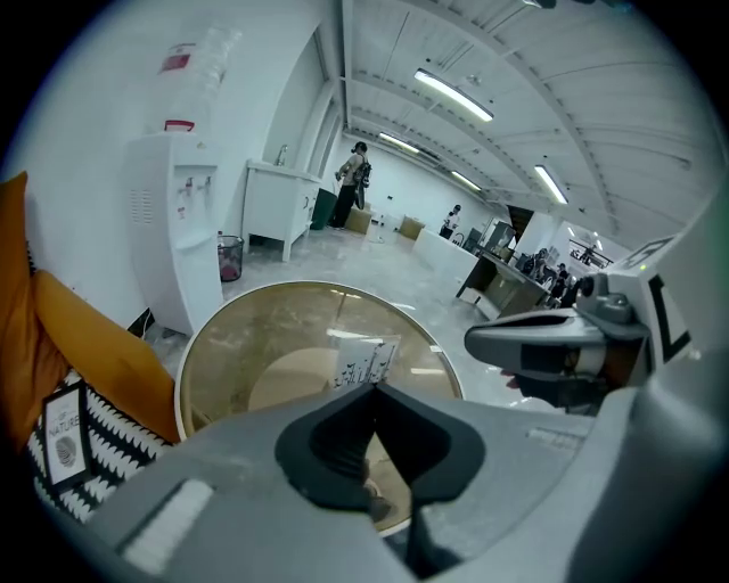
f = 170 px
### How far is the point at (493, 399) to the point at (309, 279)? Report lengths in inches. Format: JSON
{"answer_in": 63.9}

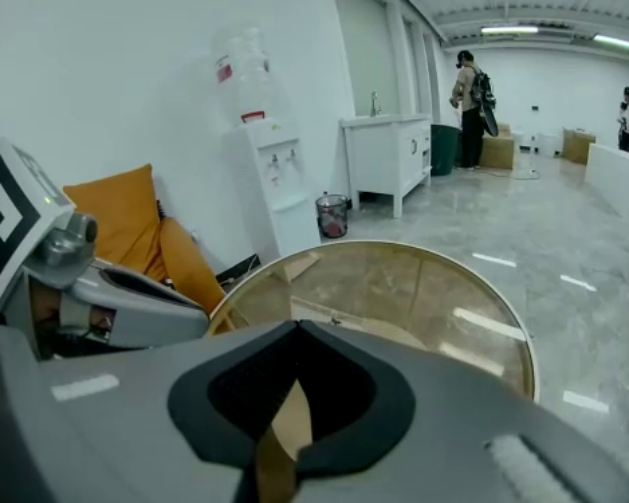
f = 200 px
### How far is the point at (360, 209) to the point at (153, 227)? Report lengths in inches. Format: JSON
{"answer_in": 61.1}

